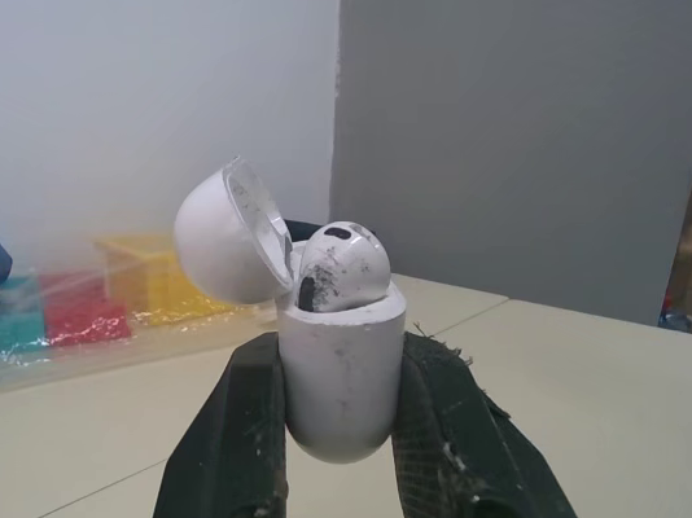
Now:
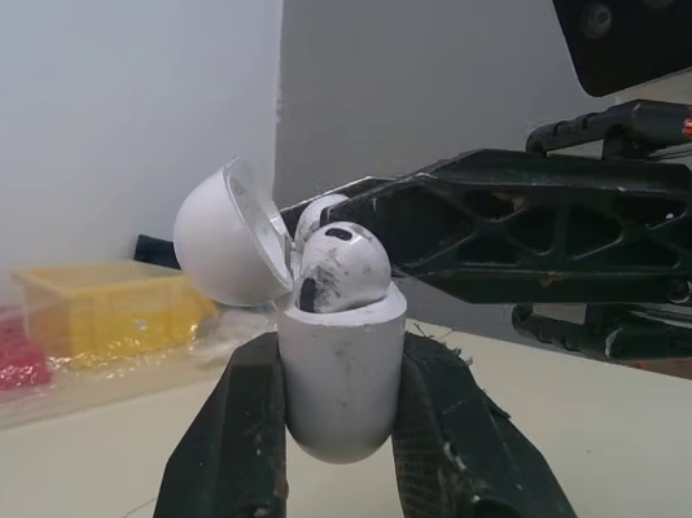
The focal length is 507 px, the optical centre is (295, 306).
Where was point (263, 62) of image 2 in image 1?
[322, 35]
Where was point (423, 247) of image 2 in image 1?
moved
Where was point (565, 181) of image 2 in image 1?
moved
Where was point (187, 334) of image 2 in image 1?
hidden
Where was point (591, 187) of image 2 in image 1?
moved
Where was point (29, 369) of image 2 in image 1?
[115, 321]
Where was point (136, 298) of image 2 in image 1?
hidden
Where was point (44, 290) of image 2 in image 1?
[124, 255]
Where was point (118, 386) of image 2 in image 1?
[192, 339]
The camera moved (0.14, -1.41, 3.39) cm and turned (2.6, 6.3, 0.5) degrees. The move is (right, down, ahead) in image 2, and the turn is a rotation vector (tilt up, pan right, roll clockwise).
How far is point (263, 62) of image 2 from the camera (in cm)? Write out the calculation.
Match in image 1: (322, 35)
Lens distortion: small
Without the rotation = (322, 35) rotated by (-2.6, -6.3, -0.5) degrees = (264, 64)
Parallax in y = 64 - 62 = 2 px, too small to triangulate
Estimated depth ≈ 86.6 cm
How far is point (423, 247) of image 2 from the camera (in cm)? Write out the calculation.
Match in image 1: it moved, so can't triangulate
Estimated depth ≈ 8.8 cm
